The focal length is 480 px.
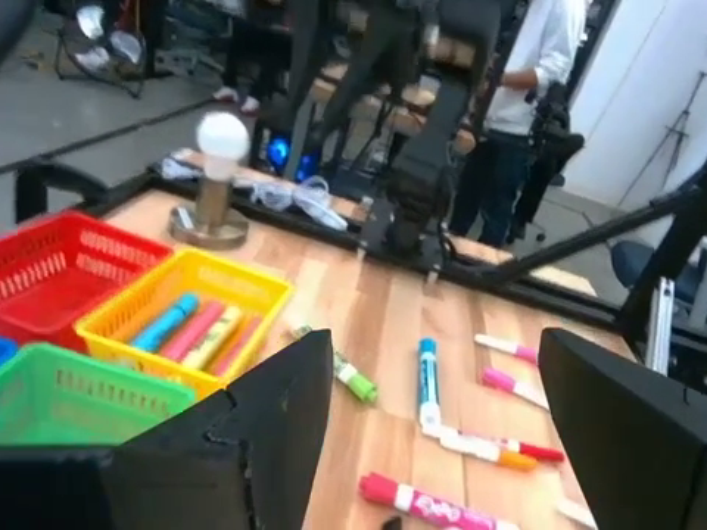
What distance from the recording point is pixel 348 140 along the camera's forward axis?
3.109m

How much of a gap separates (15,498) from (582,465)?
8.5cm

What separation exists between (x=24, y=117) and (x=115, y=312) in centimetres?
340.2

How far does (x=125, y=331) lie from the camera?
40.1 cm

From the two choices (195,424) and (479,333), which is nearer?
(195,424)

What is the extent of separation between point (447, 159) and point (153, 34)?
169.46 inches

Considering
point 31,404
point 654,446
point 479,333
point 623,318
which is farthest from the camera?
point 623,318

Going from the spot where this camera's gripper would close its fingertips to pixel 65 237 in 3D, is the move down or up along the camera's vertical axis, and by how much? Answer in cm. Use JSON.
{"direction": "up", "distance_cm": 4.6}

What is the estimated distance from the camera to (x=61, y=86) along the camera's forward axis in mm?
3759

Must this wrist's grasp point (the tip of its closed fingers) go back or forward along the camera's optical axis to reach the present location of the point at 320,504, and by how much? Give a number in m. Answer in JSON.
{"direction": "forward", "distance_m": 0.229}

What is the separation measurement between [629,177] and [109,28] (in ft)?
14.933

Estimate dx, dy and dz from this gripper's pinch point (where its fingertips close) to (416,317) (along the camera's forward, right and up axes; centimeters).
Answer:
(47.6, 5.8, -4.4)

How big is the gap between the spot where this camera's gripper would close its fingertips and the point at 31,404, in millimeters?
328

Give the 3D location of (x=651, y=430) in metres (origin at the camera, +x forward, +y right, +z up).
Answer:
(0.065, 0.043, -0.024)

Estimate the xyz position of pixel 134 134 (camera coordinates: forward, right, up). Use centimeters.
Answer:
(333.1, -145.1, 87.2)

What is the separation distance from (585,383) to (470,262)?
25.68 inches

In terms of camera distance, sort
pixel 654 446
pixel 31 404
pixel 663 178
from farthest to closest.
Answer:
pixel 663 178, pixel 31 404, pixel 654 446

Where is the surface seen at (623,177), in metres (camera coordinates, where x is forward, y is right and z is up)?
(4.156, 2.485, 0.807)

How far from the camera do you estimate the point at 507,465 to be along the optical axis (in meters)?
0.406

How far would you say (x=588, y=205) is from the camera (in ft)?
14.484

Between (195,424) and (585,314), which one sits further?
(585,314)

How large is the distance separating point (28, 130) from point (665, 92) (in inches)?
180.57

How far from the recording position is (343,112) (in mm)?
324

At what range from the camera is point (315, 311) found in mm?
542

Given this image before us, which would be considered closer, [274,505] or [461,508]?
[274,505]

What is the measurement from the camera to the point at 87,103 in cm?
360.4

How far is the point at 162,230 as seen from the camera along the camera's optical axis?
23.93 inches
